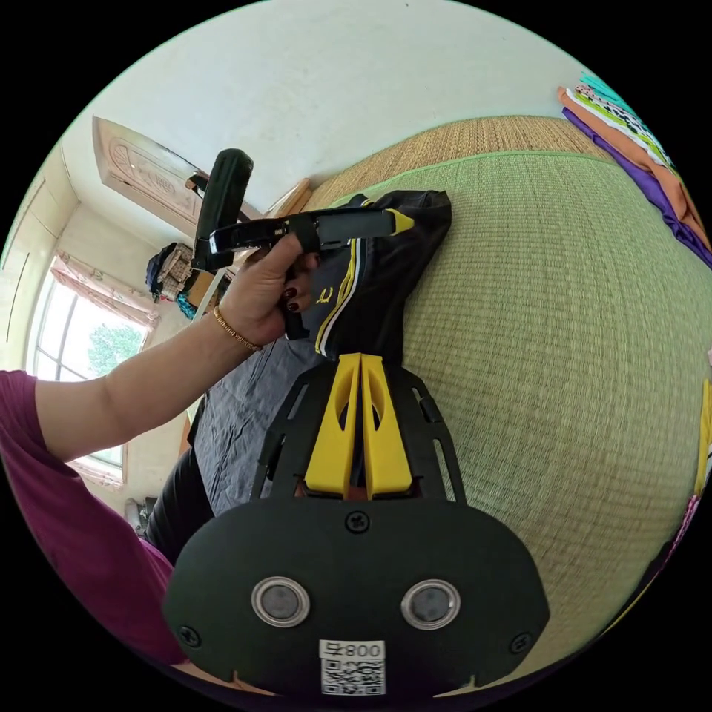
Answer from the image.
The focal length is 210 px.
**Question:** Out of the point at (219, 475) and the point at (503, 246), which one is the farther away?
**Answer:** the point at (219, 475)

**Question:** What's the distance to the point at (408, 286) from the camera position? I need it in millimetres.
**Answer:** 174 mm

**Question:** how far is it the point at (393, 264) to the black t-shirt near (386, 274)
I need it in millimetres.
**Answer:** 13 mm

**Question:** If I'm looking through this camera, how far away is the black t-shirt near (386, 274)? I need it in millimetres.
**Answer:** 173 mm

